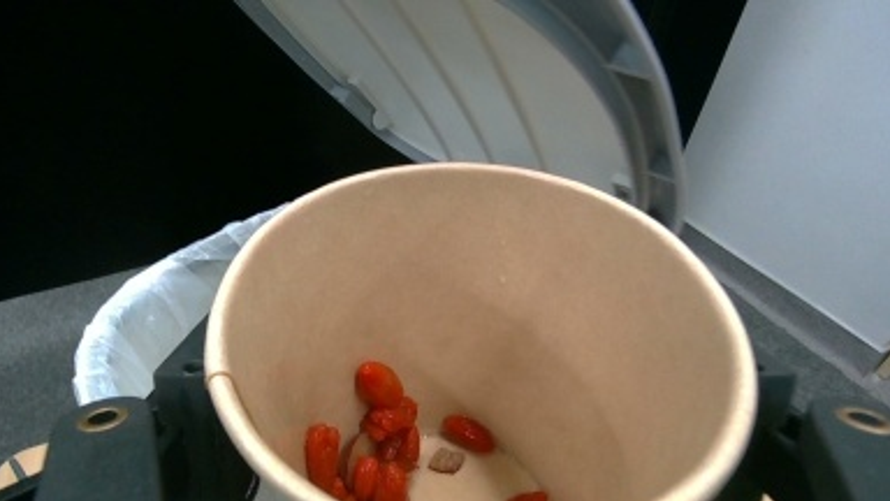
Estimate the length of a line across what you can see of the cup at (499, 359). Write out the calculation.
True size ≈ 7.4 cm
Opposite edges: (207, 359), (752, 359)
Size in pixels = 752 − 207 = 545 px
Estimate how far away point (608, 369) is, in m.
0.101
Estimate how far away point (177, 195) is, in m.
1.079
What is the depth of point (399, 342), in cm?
14.0
